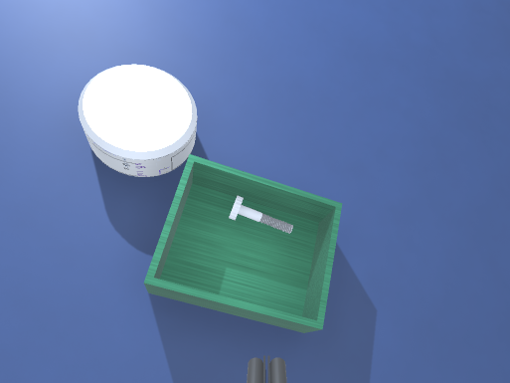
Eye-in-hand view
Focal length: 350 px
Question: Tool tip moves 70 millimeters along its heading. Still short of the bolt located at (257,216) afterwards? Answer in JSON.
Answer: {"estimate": true}

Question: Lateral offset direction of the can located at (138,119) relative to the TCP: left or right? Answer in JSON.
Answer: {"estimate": "left"}

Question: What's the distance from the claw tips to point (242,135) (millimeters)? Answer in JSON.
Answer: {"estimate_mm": 250}

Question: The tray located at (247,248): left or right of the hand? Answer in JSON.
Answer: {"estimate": "left"}

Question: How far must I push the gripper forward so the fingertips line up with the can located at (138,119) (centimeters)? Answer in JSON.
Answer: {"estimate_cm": 18.4}

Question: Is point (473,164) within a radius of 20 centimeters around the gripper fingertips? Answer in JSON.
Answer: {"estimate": false}

